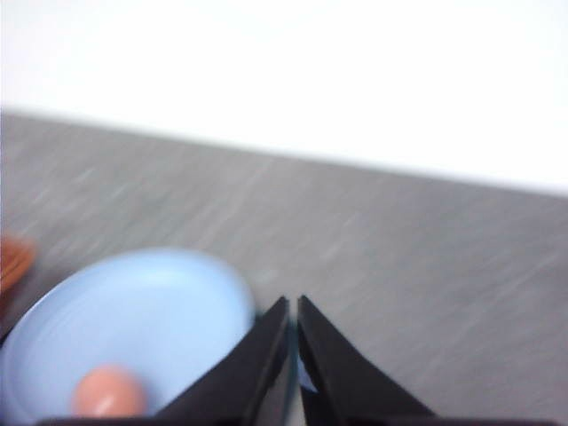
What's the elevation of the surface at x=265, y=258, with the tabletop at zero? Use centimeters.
Measured up from the tabletop, the surface at x=265, y=258 is at 0.0cm.
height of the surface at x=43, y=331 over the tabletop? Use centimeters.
The surface at x=43, y=331 is 1.8cm above the tabletop.
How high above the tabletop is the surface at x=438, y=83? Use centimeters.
Measured up from the tabletop, the surface at x=438, y=83 is at 14.3cm.
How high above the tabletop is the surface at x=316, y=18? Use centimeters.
The surface at x=316, y=18 is 21.6cm above the tabletop.
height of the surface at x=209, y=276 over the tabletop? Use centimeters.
Relative to the tabletop, the height of the surface at x=209, y=276 is 2.2cm.
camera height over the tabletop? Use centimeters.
The camera is 30.8cm above the tabletop.
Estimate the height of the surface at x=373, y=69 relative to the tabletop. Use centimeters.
Relative to the tabletop, the height of the surface at x=373, y=69 is 15.2cm.
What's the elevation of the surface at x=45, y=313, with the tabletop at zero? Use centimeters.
The surface at x=45, y=313 is 2.4cm above the tabletop.
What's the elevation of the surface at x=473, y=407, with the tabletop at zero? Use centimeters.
The surface at x=473, y=407 is 0.0cm above the tabletop.
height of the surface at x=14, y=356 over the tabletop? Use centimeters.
The surface at x=14, y=356 is 2.8cm above the tabletop.
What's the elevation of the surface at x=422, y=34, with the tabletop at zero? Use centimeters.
The surface at x=422, y=34 is 21.0cm above the tabletop.
